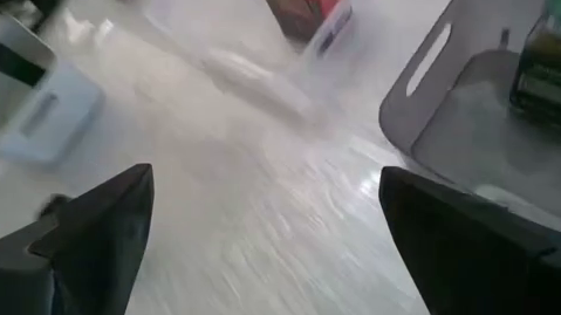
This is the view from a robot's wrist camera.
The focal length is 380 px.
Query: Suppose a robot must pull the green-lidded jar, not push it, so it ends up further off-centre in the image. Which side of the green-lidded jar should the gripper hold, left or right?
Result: right
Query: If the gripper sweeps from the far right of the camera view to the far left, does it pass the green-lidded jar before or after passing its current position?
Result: before
